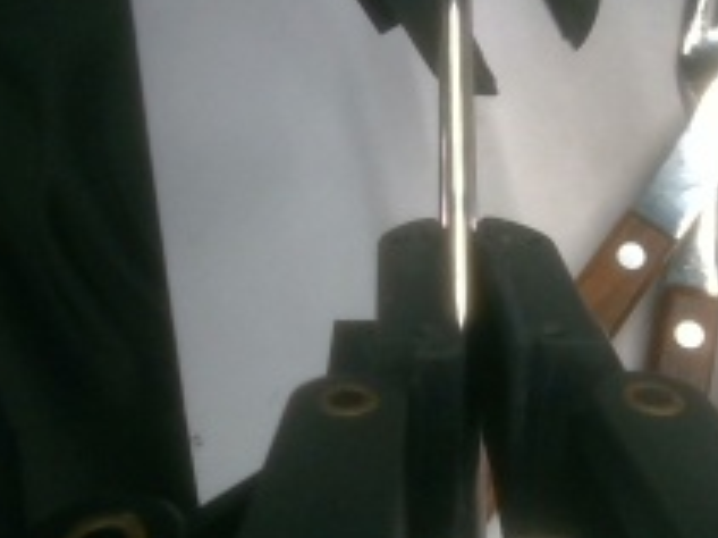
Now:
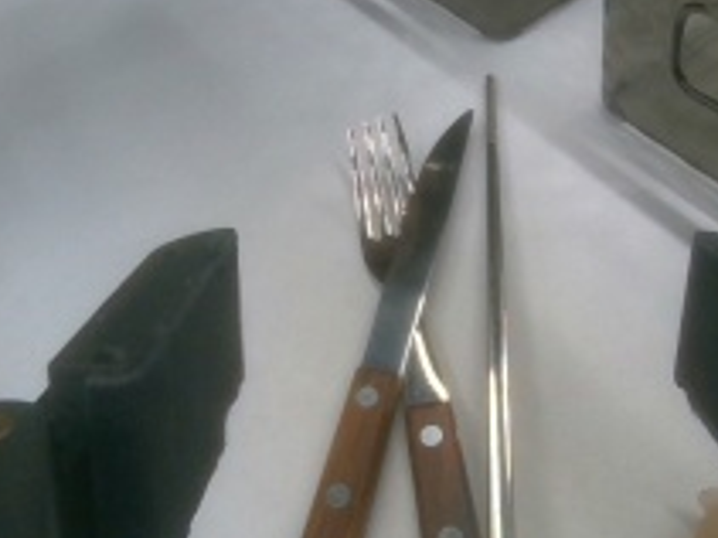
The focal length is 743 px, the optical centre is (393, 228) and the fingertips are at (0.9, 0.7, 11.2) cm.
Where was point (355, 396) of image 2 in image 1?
[615, 249]
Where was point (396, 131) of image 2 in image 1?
out of view
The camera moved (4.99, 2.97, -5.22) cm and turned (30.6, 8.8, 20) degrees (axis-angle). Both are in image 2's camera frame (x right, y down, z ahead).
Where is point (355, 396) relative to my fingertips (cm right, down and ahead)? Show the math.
In image 1: (615, 249)
Lens distortion: small
Corrected for the turn = (615, 249) rotated by (-30.6, -8.8, -20) degrees = (586, 605)
Disparity in x = 586 - 355 = 231 px
Pixels from centre = 586 - 393 = 193 px
Depth = (focal length * move right - pixels from centre * move ahead) / disparity = (743 * 4.99 - 193 * (-5.22)) / 231 = (3707.57 - (-1007.46)) / 231 = 4715.03 / 231 = 20.4 cm
Right of the camera = (x - centre x) * depth / focal length = (355 - 393) * 20.4 / 743 = -1.0 cm
Down from the camera = (y - centre y) * depth / focal length = (396 - 228) * 20.4 / 743 = 4.6 cm
Offset = (right, down, depth) - fingertips = (-1.0, 4.6, 20.4) - (0.9, 0.7, 11.2) = (-1.9, 3.9, 9.2) cm
Between the fingers? no
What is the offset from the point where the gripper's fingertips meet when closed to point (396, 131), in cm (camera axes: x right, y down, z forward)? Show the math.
In image 1: out of view, so can't triangulate
Depth by eye ~ 25.7 cm
Right of the camera = (x - centre x) * depth / focal length = (396 - 393) * 25.7 / 743 = 0.1 cm
Down from the camera = (y - centre y) * depth / focal length = (131 - 228) * 25.7 / 743 = -3.4 cm
Offset = (right, down, depth) - fingertips = (0.1, -3.4, 25.7) - (0.9, 0.7, 11.2) = (-0.8, -4.1, 14.5) cm
Between the fingers? no
